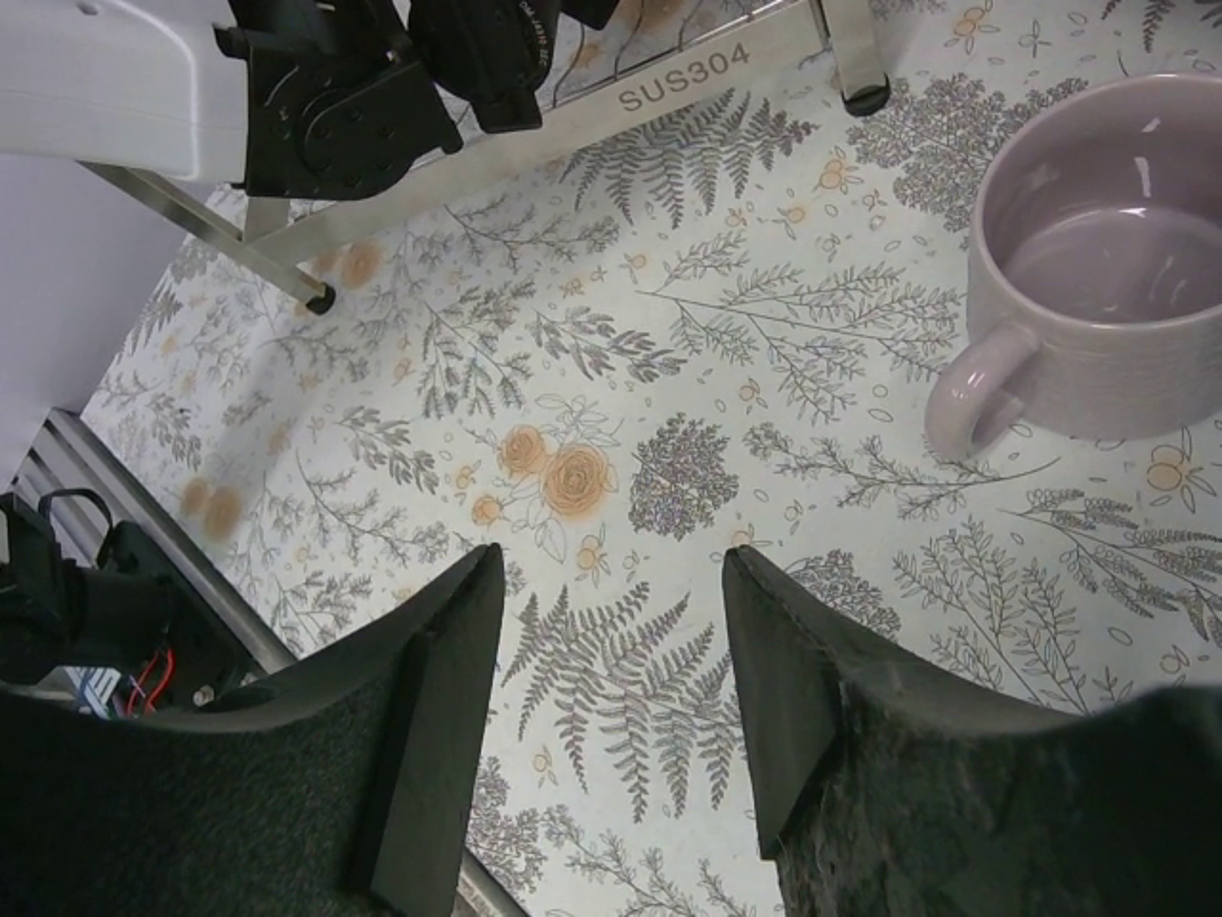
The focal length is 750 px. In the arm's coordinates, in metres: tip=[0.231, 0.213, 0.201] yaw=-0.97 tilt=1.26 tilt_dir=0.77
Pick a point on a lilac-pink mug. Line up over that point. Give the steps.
Lilac-pink mug: pixel (1117, 287)
Spot straight below the gripper: (838, 652)
Offset right in the image ≈ 0.125 m
Offset up in the image ≈ 0.137 m
Image right, in the arm's axes = (cos(yaw), sin(yaw)) = (cos(-0.97), sin(-0.97)) = (0.565, -0.825)
Image up, in the arm's axes = (-sin(yaw), cos(yaw)) = (0.825, 0.565)
Move = offset right × image right + offset up × image up = 0.125 × (0.565, -0.825) + 0.137 × (0.825, 0.565) = (0.184, -0.026) m
Goal = tip + move = (0.231, 0.213) + (0.184, -0.026) = (0.415, 0.187) m
Length of the move = √(0.184² + (-0.026)²) = 0.186 m
Lined up to begin with (within 0.02 m)? 0.186 ≥ 0.02, so no
